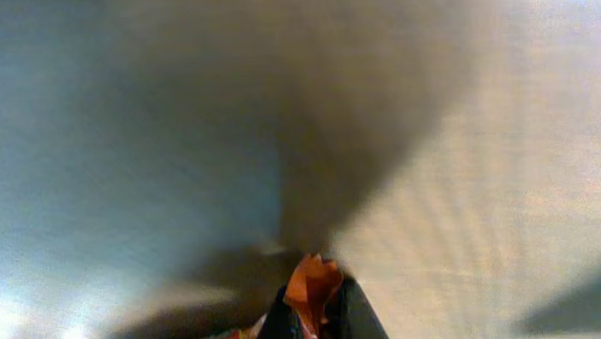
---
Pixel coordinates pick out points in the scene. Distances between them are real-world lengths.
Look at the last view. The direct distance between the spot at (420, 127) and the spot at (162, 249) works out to 6.3 cm.
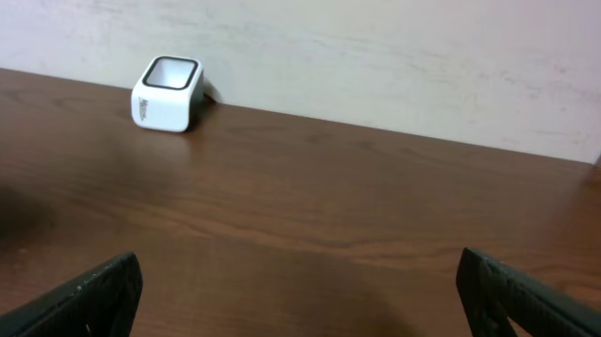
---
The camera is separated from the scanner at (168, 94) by 44.1 cm.
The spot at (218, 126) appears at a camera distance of 51.9 cm.
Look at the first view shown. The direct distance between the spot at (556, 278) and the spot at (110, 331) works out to 13.8 cm.
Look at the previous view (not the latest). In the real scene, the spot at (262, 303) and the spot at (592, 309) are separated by 8.9 cm, point to point.
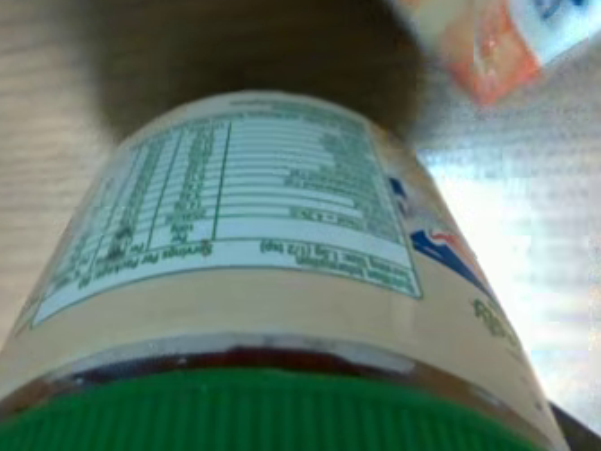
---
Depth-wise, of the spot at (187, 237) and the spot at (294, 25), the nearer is the spot at (187, 237).
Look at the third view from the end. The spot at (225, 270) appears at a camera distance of 9.5 cm.
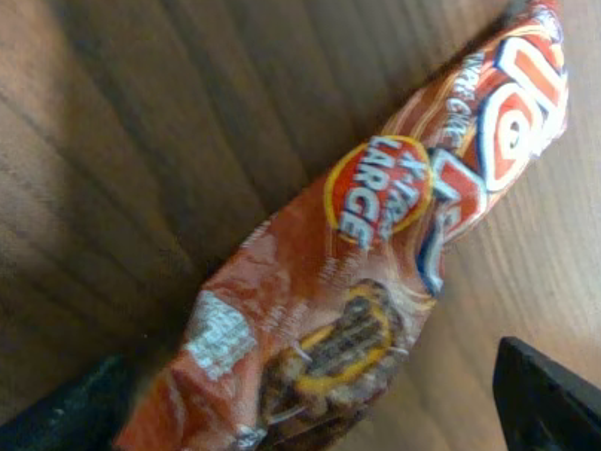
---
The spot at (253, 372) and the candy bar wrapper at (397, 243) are 4.1 cm apart.
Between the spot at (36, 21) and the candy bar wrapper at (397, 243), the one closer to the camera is the spot at (36, 21).
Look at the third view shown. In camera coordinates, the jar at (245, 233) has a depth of 6.4 cm.
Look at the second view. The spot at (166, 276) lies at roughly 26.8 cm from the camera.
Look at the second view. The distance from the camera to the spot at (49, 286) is 24.6 cm.
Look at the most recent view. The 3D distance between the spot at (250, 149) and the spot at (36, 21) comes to 4.6 cm.
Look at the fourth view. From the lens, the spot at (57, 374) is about 8.9 cm away.
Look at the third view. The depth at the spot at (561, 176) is 12.4 cm.
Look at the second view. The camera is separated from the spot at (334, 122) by 60.4 cm.
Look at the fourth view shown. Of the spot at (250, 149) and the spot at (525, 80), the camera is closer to the spot at (250, 149).
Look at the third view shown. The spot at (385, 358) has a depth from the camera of 5.4 cm.
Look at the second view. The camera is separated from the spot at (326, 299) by 27.2 cm.
